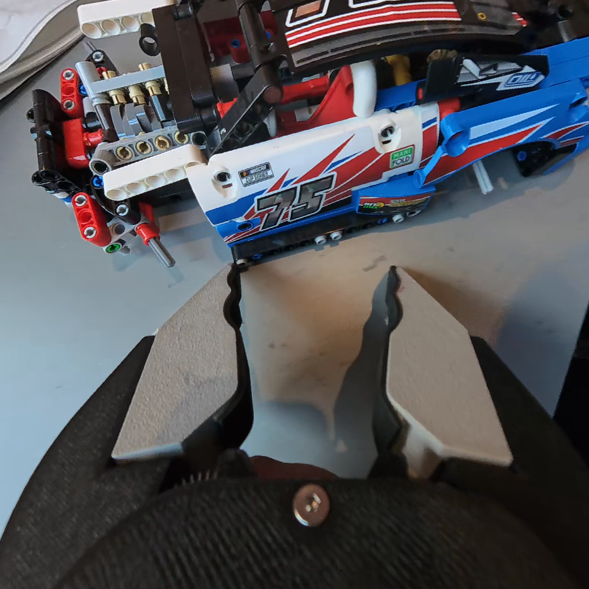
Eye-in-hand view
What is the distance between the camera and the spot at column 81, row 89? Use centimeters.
The spot at column 81, row 89 sits about 15.0 centimeters away.
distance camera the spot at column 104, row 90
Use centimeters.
Estimated at 13.7 centimeters.
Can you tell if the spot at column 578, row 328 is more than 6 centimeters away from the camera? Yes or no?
yes
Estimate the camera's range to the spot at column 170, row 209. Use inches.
Maybe 6.5 inches.
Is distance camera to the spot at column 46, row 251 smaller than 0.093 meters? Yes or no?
no
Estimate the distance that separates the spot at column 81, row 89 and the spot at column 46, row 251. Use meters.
0.080 meters
